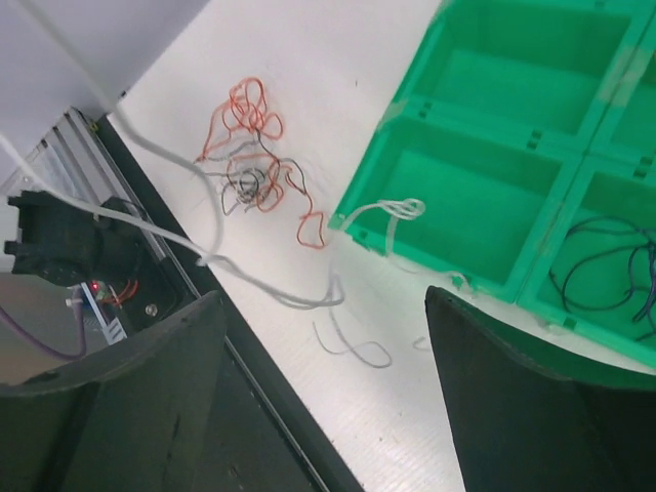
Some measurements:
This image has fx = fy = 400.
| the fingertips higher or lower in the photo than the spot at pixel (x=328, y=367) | Higher |
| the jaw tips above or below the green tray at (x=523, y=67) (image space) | Below |
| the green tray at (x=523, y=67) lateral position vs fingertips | Right 190 mm |
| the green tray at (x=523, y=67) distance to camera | 386 mm |
